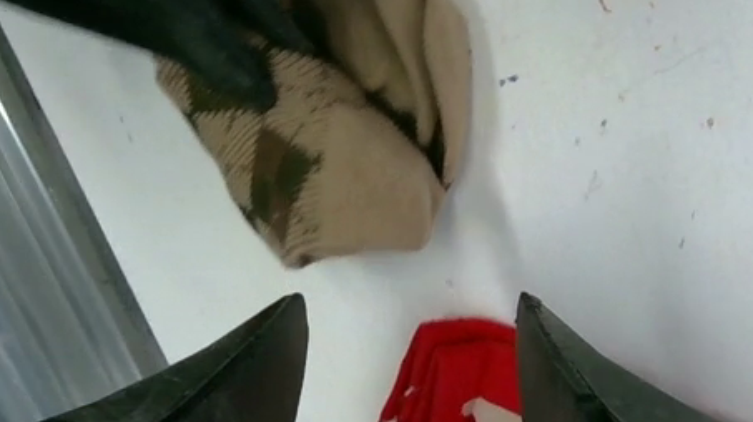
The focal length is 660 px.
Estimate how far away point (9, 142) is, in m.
0.27
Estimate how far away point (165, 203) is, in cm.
26.0
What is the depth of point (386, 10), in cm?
19.3
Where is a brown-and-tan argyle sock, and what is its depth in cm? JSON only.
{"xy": [346, 168], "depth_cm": 18.0}
